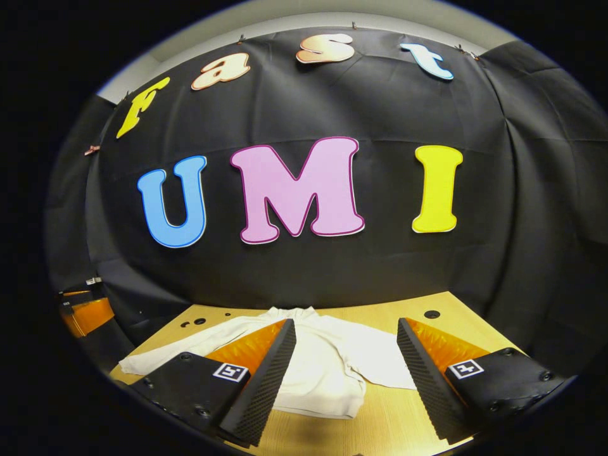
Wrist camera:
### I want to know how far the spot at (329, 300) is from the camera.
0.681 m

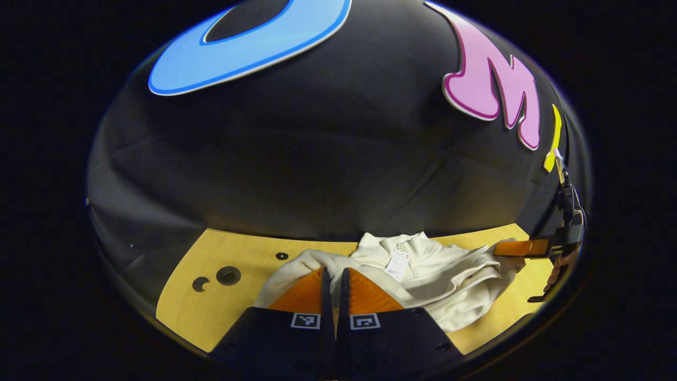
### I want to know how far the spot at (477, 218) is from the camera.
0.334 m

